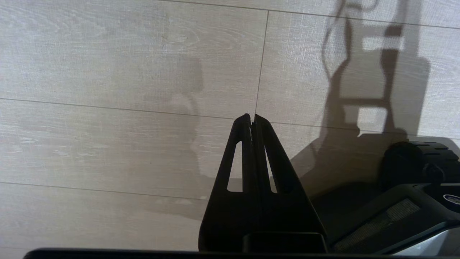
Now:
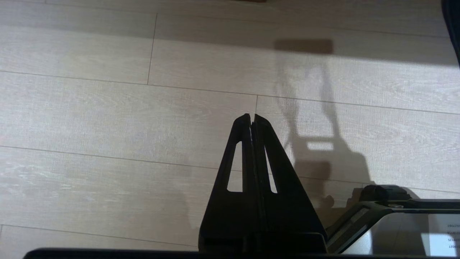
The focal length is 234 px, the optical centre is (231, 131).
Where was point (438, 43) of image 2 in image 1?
out of view
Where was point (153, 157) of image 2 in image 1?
[127, 104]
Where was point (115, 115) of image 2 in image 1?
[62, 45]
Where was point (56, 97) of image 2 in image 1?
out of view
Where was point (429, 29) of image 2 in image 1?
out of view
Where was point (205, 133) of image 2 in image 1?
[193, 71]
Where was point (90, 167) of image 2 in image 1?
[49, 117]
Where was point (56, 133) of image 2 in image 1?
out of view
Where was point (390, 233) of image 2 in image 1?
[444, 247]
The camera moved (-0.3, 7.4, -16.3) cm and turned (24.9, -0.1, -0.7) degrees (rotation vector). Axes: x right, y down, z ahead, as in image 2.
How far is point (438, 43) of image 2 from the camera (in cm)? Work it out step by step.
Same point in image 1: out of view, so can't triangulate
Depth ~ 59.6 cm
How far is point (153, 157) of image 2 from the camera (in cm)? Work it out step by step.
Same point in image 1: (127, 104)
Lens distortion: small
With the camera's turn undone = (127, 104) rotated by (-24.9, 0.1, 0.7) degrees = (123, 207)
Parallax in y = 207 - 157 = 50 px
Pixels from centre = 207 - 131 = 76 px
Depth = (focal length * move down - pixels from centre * move ahead) / parallax = (234 * 7.4 - 76 * (-16.3)) / 50 = (1731.6 - (-1238.8)) / 50 = 2970.4 / 50 = 59.4 cm
